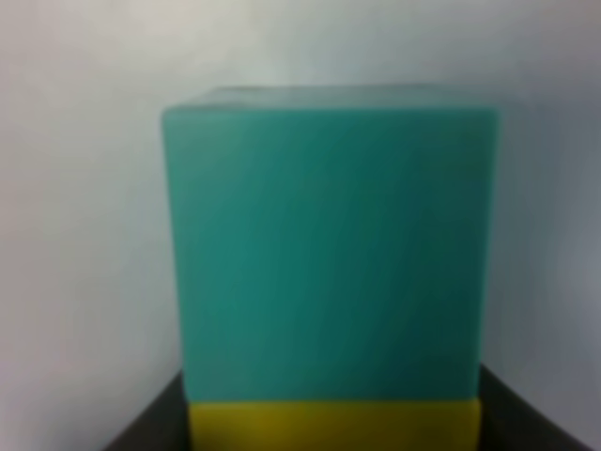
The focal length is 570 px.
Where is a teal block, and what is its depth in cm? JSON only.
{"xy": [329, 244], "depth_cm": 8.1}
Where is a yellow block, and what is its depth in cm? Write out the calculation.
Position in the image: (333, 426)
Endpoints: (190, 424), (479, 424)
Span in the image = 479 − 190 = 289 px
True span ≈ 4.7 cm
Depth = focal length × true span / span in the image = 570 × 4.7 / 289 = 9.3 cm
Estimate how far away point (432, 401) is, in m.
0.092
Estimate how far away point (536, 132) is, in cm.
10.4
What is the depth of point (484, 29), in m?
0.098
